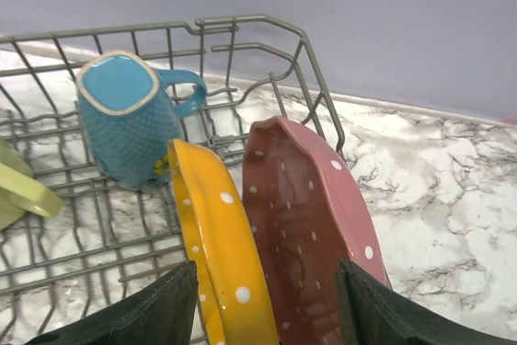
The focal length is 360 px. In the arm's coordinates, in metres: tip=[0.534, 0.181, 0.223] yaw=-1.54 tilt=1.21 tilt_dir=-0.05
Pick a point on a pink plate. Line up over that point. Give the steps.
Pink plate: at (304, 202)
Where the gripper would land: (262, 276)
Offset right in the picture: about 0.036 m
Offset up in the picture: about 0.062 m
Picture right, in the arm's axes = (cos(yaw), sin(yaw)) = (cos(-1.54), sin(-1.54)) = (0.031, -1.000)
Picture up, in the arm's axes = (-sin(yaw), cos(yaw)) = (1.000, 0.031)
Move = offset right * picture right + offset up * picture up = 0.036 * (0.031, -1.000) + 0.062 * (1.000, 0.031) = (0.063, -0.034) m
New position = tip + move = (0.534, 0.181) + (0.063, -0.034) = (0.597, 0.147) m
Distance to move = sqrt(0.063^2 + (-0.034)^2) = 0.072 m
Already lined up (within 0.02 m)? 0.072 >= 0.02, so no
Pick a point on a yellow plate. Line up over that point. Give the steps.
Yellow plate: at (236, 308)
Where the gripper would land: (262, 276)
Offset right in the picture: about -0.011 m
Offset up in the picture: about -0.014 m
Picture right, in the arm's axes = (cos(yaw), sin(yaw)) = (cos(-1.54), sin(-1.54)) = (0.031, -1.000)
Picture up, in the arm's axes = (-sin(yaw), cos(yaw)) = (1.000, 0.031)
Move = offset right * picture right + offset up * picture up = -0.011 * (0.031, -1.000) + (-0.014) * (1.000, 0.031) = (-0.014, 0.011) m
New position = tip + move = (0.534, 0.181) + (-0.014, 0.011) = (0.520, 0.192) m
Distance to move = sqrt((-0.014)^2 + 0.011^2) = 0.018 m
Already lined up (within 0.02 m)? 0.018 < 0.02, so yes
